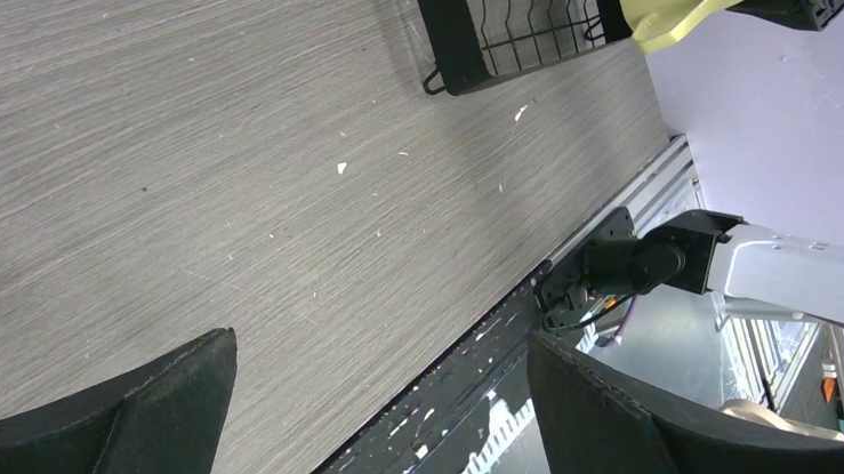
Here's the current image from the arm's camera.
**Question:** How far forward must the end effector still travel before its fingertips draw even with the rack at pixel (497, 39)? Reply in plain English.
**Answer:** Around 405 mm to go.

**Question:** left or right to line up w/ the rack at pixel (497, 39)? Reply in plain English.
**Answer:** Right, no doubt.

